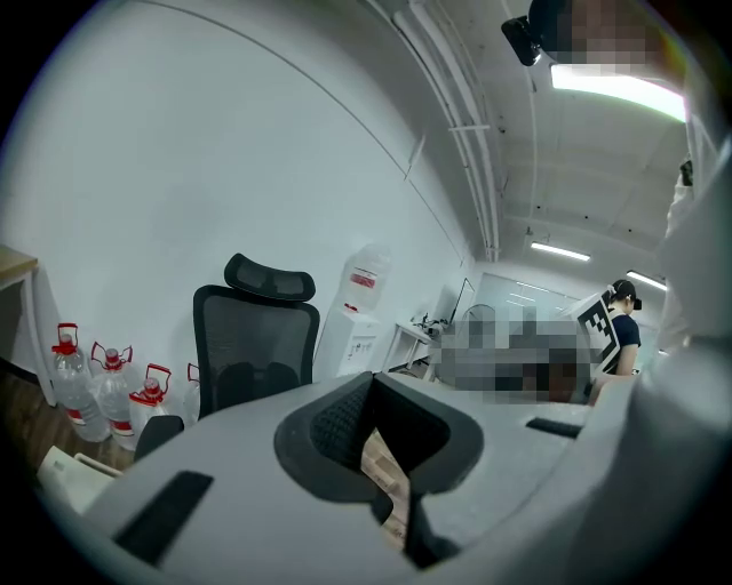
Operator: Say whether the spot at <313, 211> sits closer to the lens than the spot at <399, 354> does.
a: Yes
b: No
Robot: a
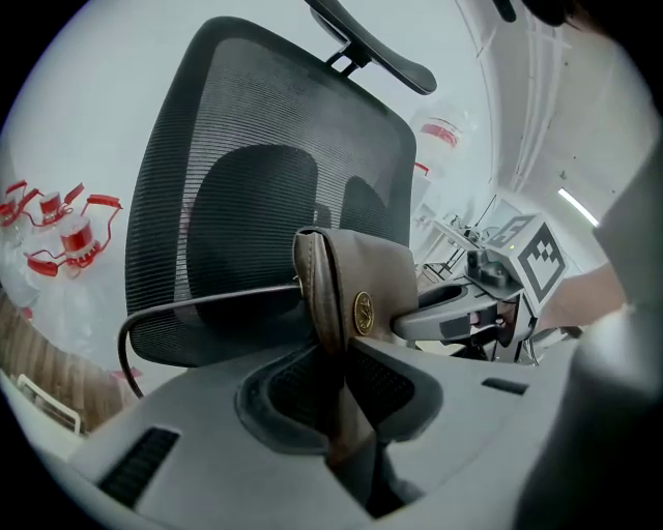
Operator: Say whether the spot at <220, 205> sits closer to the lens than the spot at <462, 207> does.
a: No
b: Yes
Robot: b
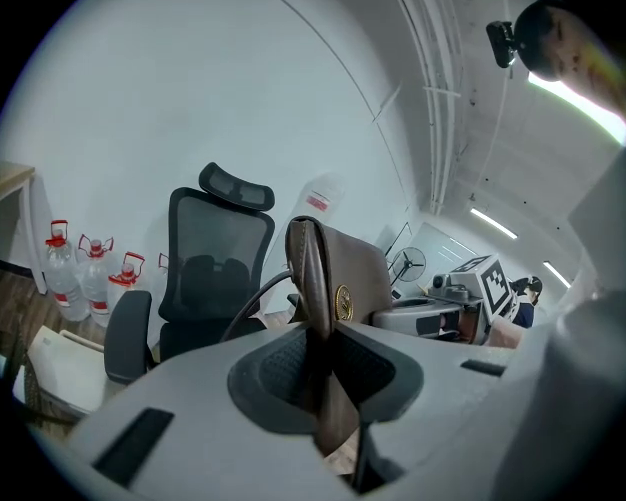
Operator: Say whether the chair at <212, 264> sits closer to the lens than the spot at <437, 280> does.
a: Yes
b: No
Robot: b
